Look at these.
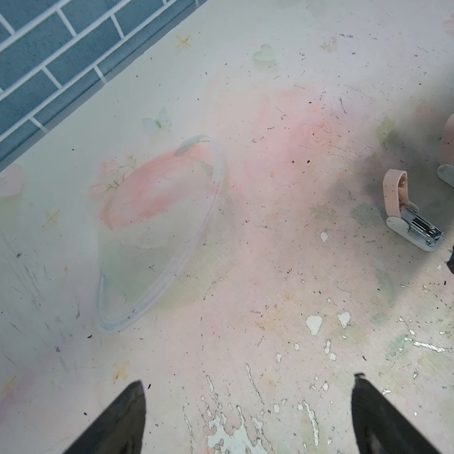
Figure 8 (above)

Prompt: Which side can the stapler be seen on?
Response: right

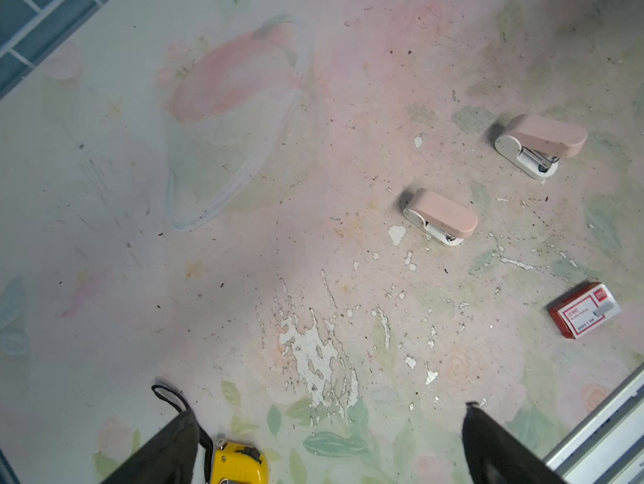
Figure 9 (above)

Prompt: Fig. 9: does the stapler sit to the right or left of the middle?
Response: right

